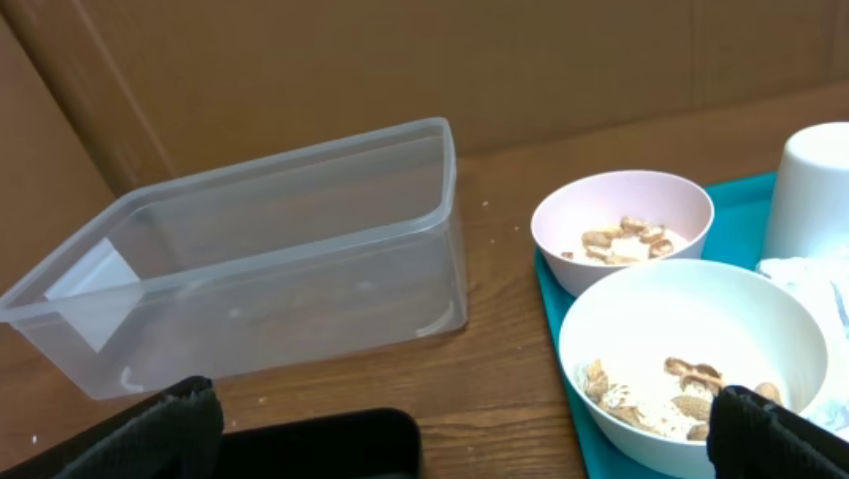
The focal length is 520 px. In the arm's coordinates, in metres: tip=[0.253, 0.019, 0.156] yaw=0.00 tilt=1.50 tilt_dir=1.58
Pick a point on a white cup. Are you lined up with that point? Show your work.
White cup: at (840, 183)
Going straight down, the gripper lands: below the image
Gap right in the image ~ 0.190 m
Gap up in the image ~ 0.185 m
Image right, in the arm's axes = (cos(yaw), sin(yaw)) = (cos(0.00), sin(0.00)) = (1.000, 0.000)
Image up, in the arm's axes = (-sin(yaw), cos(yaw)) = (0.000, 1.000)
Move = gap right * image right + gap up * image up = 0.190 * (1.000, 0.000) + 0.185 * (0.000, 1.000) = (0.190, 0.185) m
New position = tip + move = (0.253, 0.019) + (0.190, 0.185) = (0.443, 0.204) m
Distance to move = sqrt(0.190**2 + 0.185**2) = 0.265 m
Lined up (within 0.02 m)? 0.265 >= 0.02, so no
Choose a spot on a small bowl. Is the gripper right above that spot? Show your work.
Small bowl: at (658, 197)
Going straight down, the gripper lands: below the image
Gap right in the image ~ 0.120 m
Gap up in the image ~ 0.279 m
Image right, in the arm's axes = (cos(yaw), sin(yaw)) = (cos(0.00), sin(0.00)) = (1.000, 0.000)
Image up, in the arm's axes = (-sin(yaw), cos(yaw)) = (0.000, 1.000)
Move = gap right * image right + gap up * image up = 0.120 * (1.000, 0.000) + 0.279 * (0.000, 1.000) = (0.120, 0.279) m
New position = tip + move = (0.253, 0.019) + (0.120, 0.279) = (0.373, 0.298) m
Distance to move = sqrt(0.120**2 + 0.279**2) = 0.304 m
Lined up (within 0.02 m)? 0.304 >= 0.02, so no
